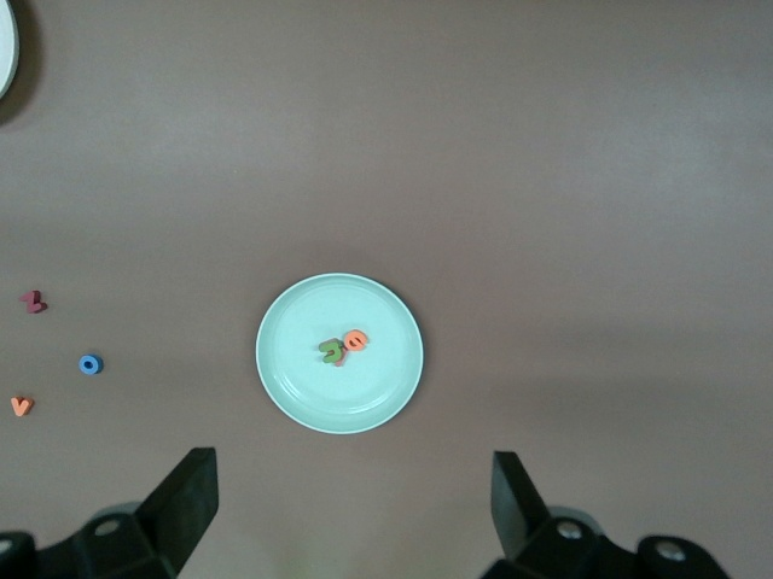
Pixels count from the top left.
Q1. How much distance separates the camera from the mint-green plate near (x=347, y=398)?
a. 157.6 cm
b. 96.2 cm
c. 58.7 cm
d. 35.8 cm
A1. c

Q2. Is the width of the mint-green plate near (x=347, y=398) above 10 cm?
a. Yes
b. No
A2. a

